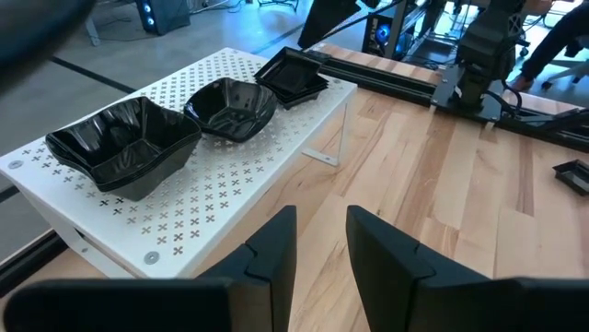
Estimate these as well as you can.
what sideways move puts the gripper in line with the white perforated rack at column 156, row 234? Answer: 10.9 cm to the left
The glossy black dish at column 130, row 146 left of the gripper? Return a boolean. Answer: true
How much further along its pointing direction must the tool tip go to reach the level of the white perforated rack at column 156, row 234? Answer: 8.5 cm
how far is the glossy black dish at column 130, row 146 in front of gripper along the direction its pointing Answer: 16.1 cm
